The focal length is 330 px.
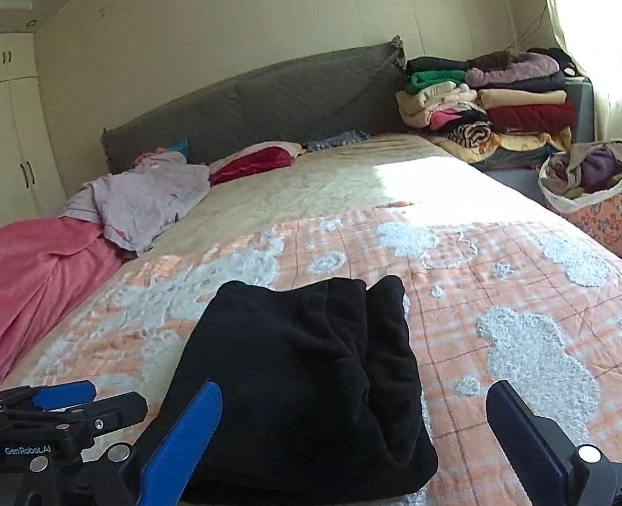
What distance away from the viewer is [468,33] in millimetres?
1803

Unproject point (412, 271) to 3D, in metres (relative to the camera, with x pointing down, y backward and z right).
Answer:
(0.023, -0.404, 0.128)

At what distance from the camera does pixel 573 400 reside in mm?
170

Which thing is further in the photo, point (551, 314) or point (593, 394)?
point (551, 314)

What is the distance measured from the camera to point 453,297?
13.29 inches

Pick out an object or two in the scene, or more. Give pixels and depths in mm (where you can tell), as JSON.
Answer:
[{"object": "floral laundry basket", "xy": [604, 198], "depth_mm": 881}, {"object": "grey headboard", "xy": [250, 95], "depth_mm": 1926}, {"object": "lilac garment", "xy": [142, 198], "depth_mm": 1058}, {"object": "pink blanket", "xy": [29, 273]}]

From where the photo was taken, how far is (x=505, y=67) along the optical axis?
131.5 cm

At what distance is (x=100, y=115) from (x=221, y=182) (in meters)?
1.526

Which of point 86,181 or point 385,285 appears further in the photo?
point 86,181

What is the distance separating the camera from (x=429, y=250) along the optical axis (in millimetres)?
449

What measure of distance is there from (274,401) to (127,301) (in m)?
0.506

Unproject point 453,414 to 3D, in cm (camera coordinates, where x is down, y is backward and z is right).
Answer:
(11.5, -20.0, 10.1)

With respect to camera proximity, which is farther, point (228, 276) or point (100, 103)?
point (100, 103)

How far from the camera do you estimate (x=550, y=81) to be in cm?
121.4

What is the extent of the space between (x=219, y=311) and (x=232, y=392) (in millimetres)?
130

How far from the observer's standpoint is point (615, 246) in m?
0.906

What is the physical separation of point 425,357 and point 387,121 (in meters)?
1.895

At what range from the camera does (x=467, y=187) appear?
67.7cm
